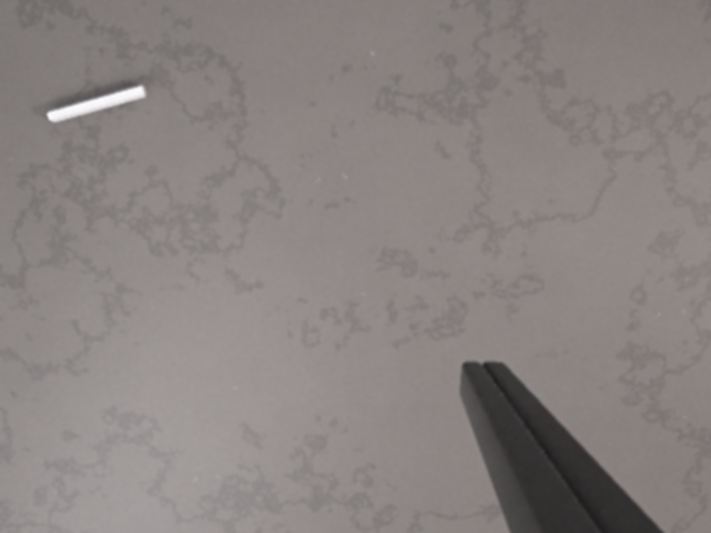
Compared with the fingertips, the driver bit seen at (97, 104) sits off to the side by 4.8 inches to the left.
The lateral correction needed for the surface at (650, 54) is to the right.
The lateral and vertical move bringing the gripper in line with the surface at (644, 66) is 3.7 inches to the right and 2.8 inches up.
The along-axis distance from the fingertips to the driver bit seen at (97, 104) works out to 4.3 inches.
